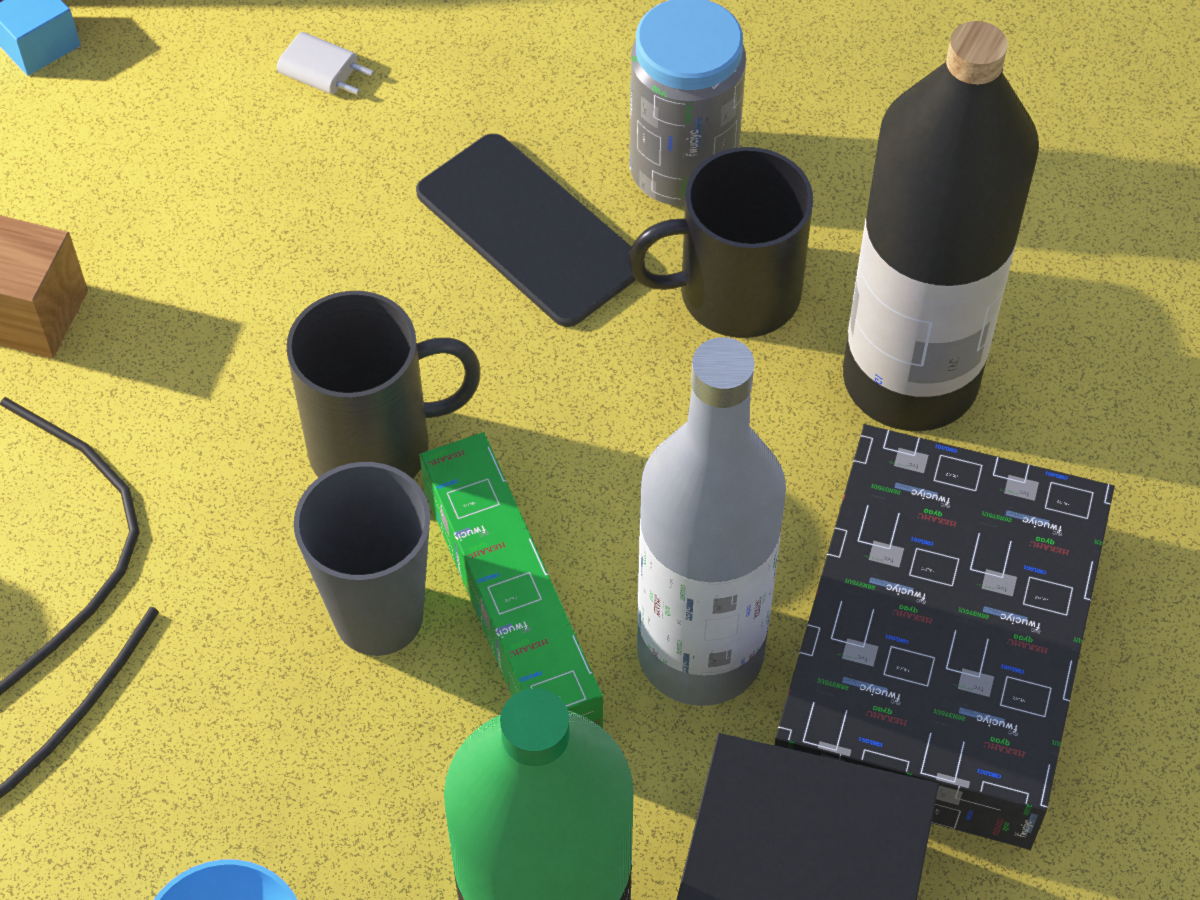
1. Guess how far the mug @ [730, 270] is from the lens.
Approximately 4.7 feet
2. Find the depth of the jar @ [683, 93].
Approximately 4.7 feet
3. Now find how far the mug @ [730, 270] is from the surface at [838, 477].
Approximately 0.5 feet
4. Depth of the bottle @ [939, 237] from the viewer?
Approximately 4.2 feet
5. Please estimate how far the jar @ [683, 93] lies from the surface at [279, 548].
Approximately 1.2 feet
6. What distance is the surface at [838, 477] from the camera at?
Approximately 4.7 feet
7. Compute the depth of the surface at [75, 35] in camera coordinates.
Approximately 5.3 feet
